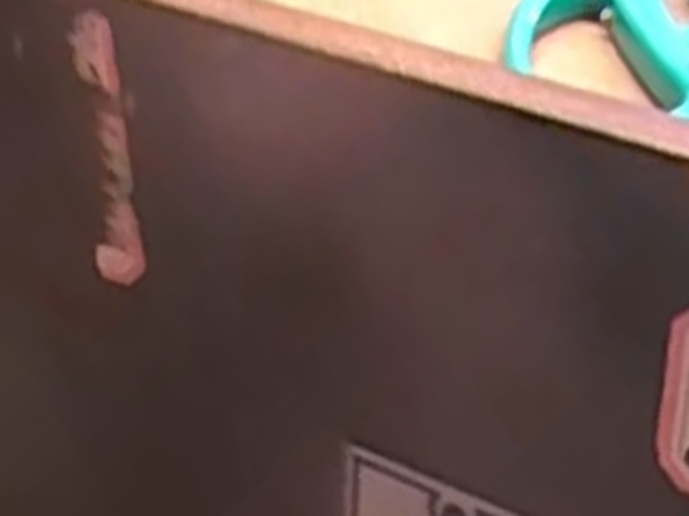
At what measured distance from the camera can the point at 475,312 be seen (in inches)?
16.86

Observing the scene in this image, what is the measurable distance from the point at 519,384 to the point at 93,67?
17.9 cm

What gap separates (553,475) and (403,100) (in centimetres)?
14.8

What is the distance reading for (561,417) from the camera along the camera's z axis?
445 millimetres

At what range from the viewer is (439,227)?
406 mm

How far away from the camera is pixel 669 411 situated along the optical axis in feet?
0.922

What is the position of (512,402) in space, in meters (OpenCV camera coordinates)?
(0.052, 0.045, 0.446)

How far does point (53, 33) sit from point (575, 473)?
220 millimetres

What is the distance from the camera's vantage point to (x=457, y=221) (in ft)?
1.331

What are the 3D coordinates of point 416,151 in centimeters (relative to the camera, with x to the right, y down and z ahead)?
(1.9, -2.8, 38.6)

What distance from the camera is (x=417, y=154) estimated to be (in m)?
0.388

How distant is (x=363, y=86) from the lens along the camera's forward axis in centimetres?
36.6

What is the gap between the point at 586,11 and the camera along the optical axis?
0.338m

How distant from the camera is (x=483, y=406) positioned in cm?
44.8

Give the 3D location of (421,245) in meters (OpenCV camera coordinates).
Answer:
(0.022, -0.003, 0.411)
